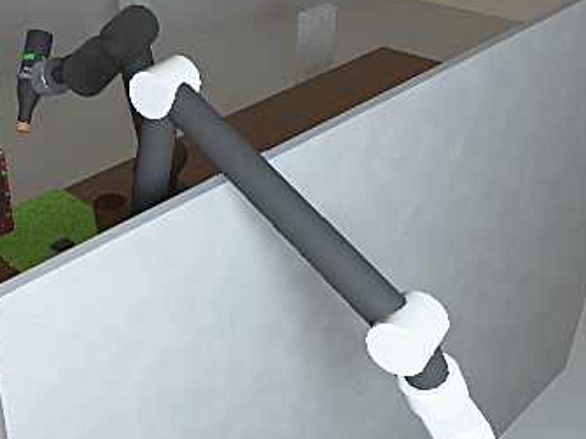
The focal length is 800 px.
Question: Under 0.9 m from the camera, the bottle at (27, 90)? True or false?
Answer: false

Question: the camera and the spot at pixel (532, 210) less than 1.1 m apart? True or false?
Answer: false

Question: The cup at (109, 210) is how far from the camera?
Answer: 1.64 m

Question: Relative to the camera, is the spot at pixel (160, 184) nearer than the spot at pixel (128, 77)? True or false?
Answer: true

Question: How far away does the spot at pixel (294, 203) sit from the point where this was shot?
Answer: 0.97 m

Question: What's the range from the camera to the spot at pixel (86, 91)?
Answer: 1.54 m

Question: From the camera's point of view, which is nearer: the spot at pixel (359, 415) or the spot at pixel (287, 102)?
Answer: the spot at pixel (359, 415)

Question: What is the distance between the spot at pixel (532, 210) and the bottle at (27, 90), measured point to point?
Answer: 1.18 m

